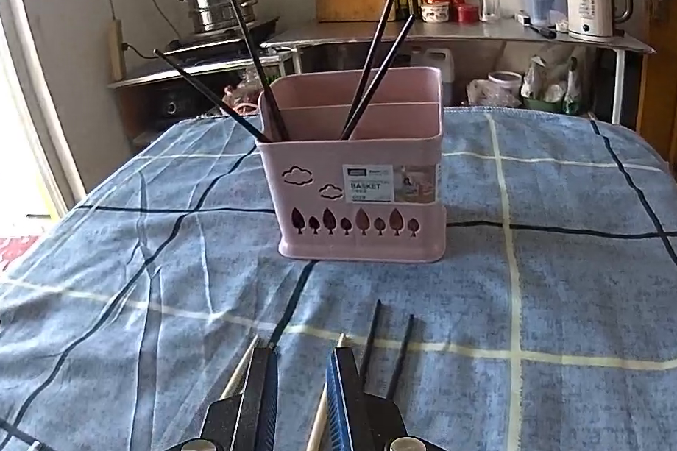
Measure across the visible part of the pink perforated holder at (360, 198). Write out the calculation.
True size ≈ 13.8 cm
Edges: (265, 170), (440, 164)
Size in pixels = √((440 - 265)² + (170 - 164)²) = 175 px
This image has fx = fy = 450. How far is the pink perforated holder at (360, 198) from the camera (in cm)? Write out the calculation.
Depth = focal length · true size / size in pixels = 450 · 13.8 / 175 = 35.5 cm
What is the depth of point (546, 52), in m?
1.221
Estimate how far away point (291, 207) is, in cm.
38.0
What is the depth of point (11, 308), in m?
0.402
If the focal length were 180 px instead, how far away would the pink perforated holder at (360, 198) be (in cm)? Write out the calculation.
Depth = focal length · true size / size in pixels = 180 · 13.8 / 175 = 14.2 cm
